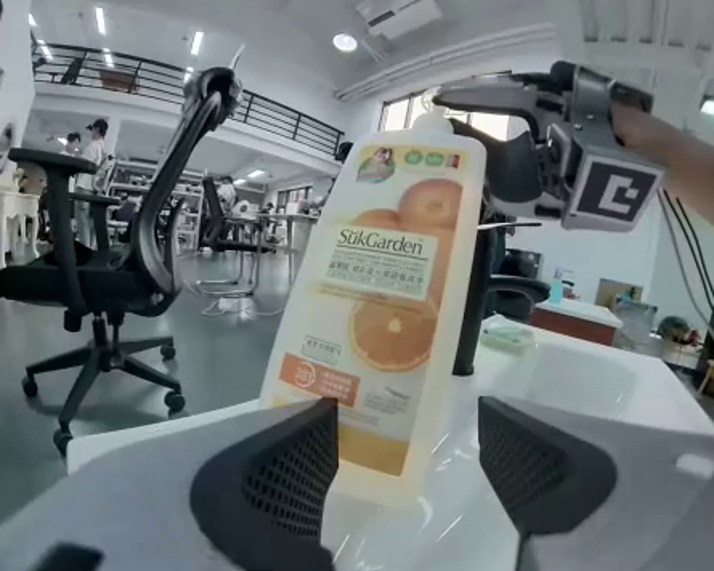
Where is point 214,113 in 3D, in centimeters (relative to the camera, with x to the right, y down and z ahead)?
(-49.8, -55.4, 67.0)

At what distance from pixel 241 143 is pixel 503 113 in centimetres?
617.6

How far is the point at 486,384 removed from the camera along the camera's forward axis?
0.257m

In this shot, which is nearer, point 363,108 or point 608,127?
point 608,127

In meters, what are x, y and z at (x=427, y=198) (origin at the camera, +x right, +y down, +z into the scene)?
(0.042, -0.054, 0.139)

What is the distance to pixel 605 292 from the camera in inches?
84.96

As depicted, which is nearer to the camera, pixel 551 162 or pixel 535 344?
pixel 551 162

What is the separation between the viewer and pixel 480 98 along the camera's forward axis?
0.482 ft

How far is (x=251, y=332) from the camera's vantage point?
4.811 feet

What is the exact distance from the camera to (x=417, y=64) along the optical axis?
404.4cm

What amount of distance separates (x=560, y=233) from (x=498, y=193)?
3685 millimetres

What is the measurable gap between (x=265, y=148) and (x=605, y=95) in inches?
249.66

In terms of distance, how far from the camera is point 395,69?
14.370ft

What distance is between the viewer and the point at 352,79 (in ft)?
17.964

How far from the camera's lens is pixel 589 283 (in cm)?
230.3

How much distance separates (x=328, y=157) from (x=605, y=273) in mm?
6524

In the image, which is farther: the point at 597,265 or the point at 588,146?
the point at 597,265

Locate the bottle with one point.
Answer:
[390,308]
